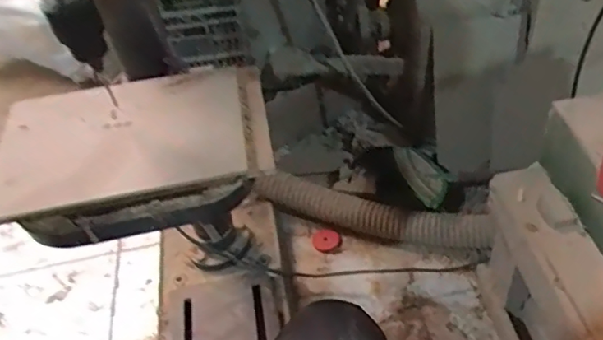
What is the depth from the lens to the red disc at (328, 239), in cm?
119.3
